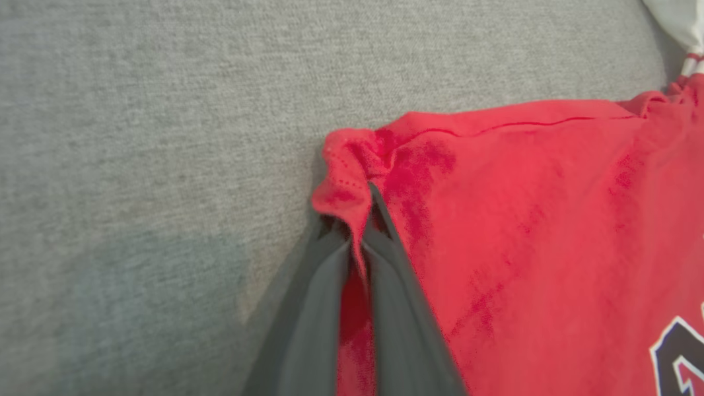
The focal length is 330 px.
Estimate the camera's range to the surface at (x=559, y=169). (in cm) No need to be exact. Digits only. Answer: 13
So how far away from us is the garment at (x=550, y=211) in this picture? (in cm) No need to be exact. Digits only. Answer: 12
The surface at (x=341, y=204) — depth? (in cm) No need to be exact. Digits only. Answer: 9
